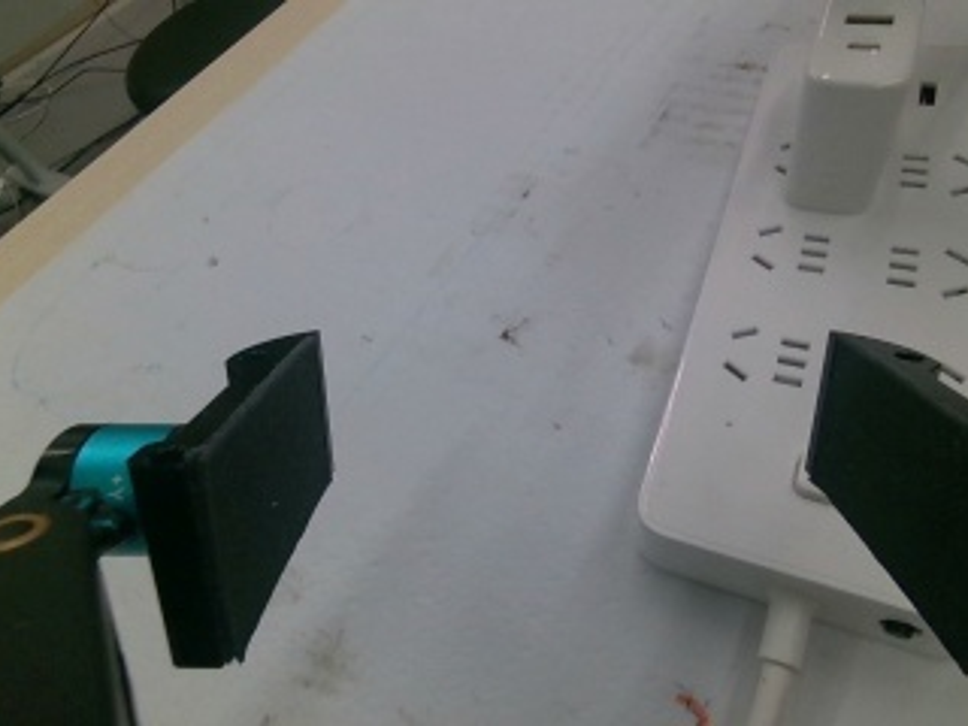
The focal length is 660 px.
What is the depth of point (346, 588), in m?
0.208
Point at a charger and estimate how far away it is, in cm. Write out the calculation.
Location: (845, 116)
Edges: (803, 93), (895, 111)
Apparent size = sqrt((895 - 803)^2 + (111 - 93)^2) = 94 px
Actual size ≈ 2.5 cm
Depth = focal length * actual size / apparent size = 660 * 2.5 / 94 = 17.6 cm
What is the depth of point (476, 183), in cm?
30.1
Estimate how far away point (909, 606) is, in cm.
14.8
